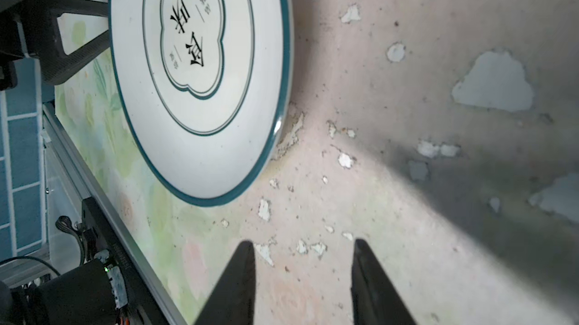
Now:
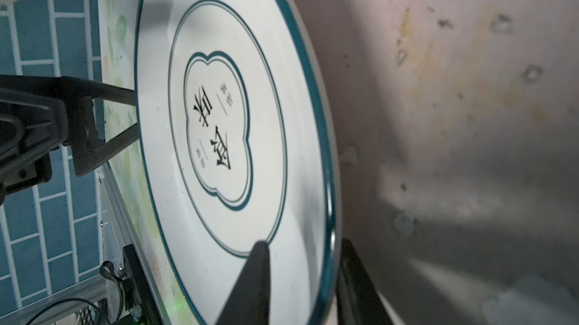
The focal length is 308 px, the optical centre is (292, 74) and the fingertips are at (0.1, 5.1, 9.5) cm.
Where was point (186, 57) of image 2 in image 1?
out of view
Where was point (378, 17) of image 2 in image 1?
out of view
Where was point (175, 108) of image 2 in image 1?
[149, 18]
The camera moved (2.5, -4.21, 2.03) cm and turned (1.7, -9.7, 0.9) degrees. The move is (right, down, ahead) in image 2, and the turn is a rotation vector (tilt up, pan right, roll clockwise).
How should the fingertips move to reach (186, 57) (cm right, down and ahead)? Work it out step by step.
Same point in image 1: out of view, so can't triangulate
Estimated depth ≈ 16.3 cm
Right of the camera = (x − centre x) × depth / focal length = (186 − 292) × 16.3 / 308 = -5.6 cm
Down from the camera = (y − centre y) × depth / focal length = (57 − 74) × 16.3 / 308 = -0.9 cm
From the fingertips = (right, down, depth) − fingertips = (-5.6, -0.9, 16.3) − (0.1, 5.1, 9.5) = (-5.7, -6.0, 6.8) cm
Would the fingertips close on that exact spot? no
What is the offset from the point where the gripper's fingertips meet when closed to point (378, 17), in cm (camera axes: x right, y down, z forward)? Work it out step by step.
Same point in image 1: out of view, so can't triangulate
Estimated depth ≈ 8.2 cm
Right of the camera = (x − centre x) × depth / focal length = (378 − 292) × 8.2 / 308 = 2.3 cm
Down from the camera = (y − centre y) × depth / focal length = (17 − 74) × 8.2 / 308 = -1.5 cm
From the fingertips = (right, down, depth) − fingertips = (2.3, -1.5, 8.2) − (0.1, 5.1, 9.5) = (2.2, -6.6, -1.3) cm
Would the fingertips close on that exact spot? no
